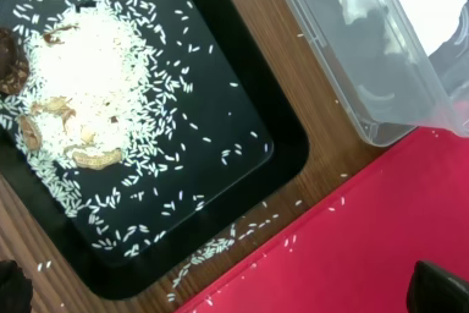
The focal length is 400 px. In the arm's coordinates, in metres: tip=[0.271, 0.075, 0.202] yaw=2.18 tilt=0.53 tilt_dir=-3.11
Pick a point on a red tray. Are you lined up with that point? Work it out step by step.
Red tray: at (307, 303)
Where the gripper would land: (131, 181)
Error right in the image ≈ 0.151 m
Error up in the image ≈ -0.112 m
Image right, in the arm's axes = (cos(yaw), sin(yaw)) = (cos(2.18), sin(2.18)) = (-0.572, 0.820)
Image up, in the arm's axes = (-sin(yaw), cos(yaw)) = (-0.820, -0.572)
Move = error right · image right + error up · image up = 0.151 · (-0.572, 0.820) + (-0.112) · (-0.820, -0.572) = (0.005, 0.188) m
Goal = tip + move = (0.271, 0.075) + (0.005, 0.188) = (0.276, 0.263) m
Length of the move = √(0.005² + 0.188²) = 0.188 m
Lined up (within 0.02 m)? 0.188 ≥ 0.02, so no
